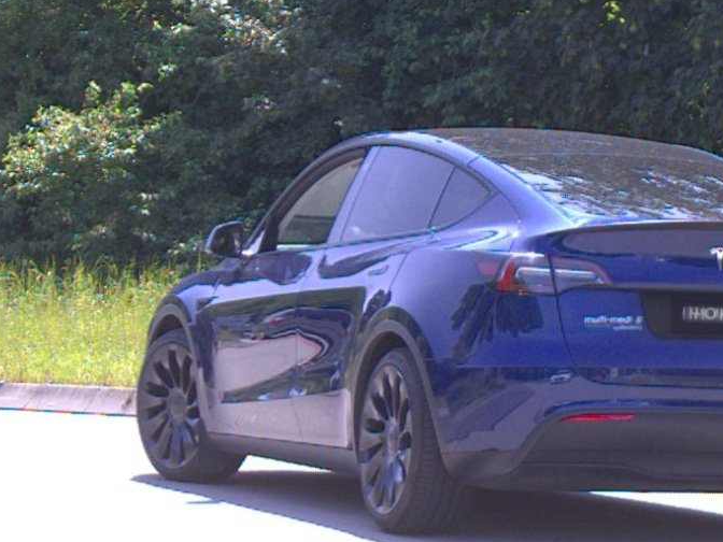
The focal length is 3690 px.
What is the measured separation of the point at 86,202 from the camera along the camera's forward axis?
36033 millimetres

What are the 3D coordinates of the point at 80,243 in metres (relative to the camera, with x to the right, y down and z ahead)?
(-2.83, -0.27, 37.06)

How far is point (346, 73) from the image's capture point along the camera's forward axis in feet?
116

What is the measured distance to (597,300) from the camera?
13470 millimetres

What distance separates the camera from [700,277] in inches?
528

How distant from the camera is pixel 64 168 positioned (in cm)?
3575

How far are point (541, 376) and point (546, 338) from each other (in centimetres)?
14

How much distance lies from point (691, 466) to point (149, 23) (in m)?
25.1

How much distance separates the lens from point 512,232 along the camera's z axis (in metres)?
14.0

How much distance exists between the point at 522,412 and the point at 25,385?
1125 centimetres

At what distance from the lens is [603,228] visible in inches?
538

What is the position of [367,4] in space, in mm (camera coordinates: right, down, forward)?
(58, -2682, 37305)

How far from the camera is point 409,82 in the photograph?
37374 mm

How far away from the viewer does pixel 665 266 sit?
13331 mm

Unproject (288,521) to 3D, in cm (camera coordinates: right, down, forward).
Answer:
(-30, 101, 1505)
